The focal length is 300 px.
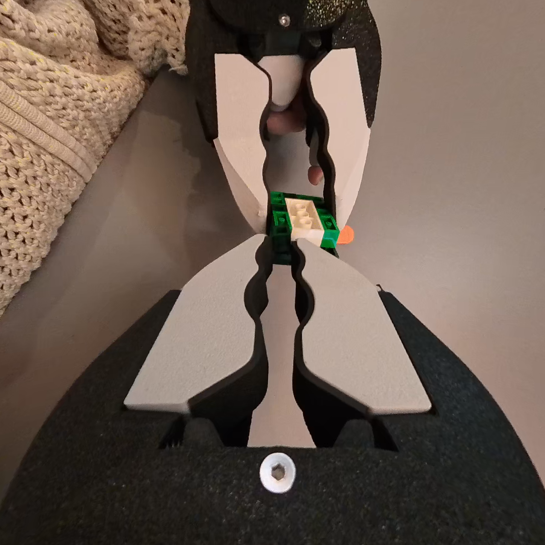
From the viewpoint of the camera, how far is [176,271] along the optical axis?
0.235m

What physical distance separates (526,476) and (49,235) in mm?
255

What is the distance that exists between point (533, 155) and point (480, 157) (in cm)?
5.5

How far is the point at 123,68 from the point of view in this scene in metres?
0.232

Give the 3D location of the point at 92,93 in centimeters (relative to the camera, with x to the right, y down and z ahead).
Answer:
(-10.7, -10.7, 17.9)

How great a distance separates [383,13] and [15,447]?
1.503ft

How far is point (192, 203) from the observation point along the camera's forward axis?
0.241m

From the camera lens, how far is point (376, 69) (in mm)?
152

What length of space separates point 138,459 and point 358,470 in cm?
3.6

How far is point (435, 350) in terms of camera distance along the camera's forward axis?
75 mm

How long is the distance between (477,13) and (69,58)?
0.362 m

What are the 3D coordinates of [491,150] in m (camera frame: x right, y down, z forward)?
(0.203, -0.114, 0.271)

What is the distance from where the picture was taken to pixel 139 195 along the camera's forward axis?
9.33 inches

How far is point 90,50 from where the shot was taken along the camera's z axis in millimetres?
212

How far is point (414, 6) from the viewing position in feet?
0.906

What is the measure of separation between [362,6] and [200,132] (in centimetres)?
14.5

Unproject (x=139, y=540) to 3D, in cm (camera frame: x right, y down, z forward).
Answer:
(-1.8, 3.7, 4.4)

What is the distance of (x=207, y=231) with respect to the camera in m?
0.240
